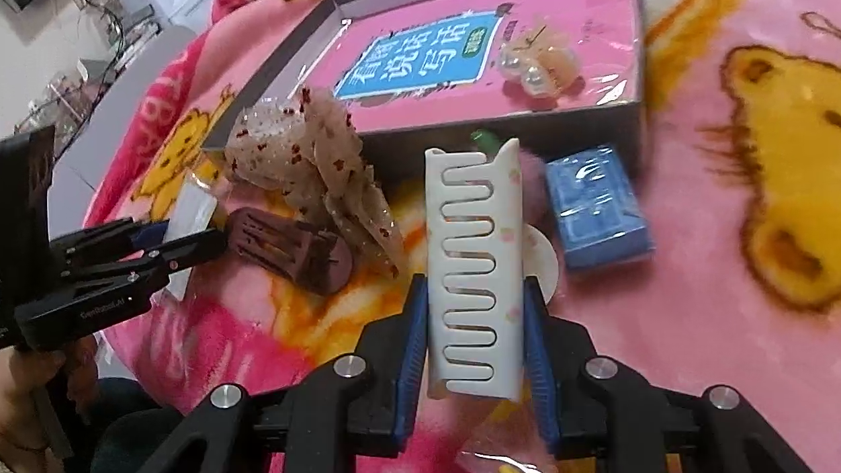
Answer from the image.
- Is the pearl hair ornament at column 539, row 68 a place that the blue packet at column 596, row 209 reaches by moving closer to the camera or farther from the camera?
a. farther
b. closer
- a.
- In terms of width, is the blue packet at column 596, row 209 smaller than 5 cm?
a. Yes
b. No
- a.
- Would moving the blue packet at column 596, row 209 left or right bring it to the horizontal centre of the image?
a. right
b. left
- b.
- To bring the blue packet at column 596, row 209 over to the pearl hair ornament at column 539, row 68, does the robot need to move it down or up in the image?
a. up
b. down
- a.
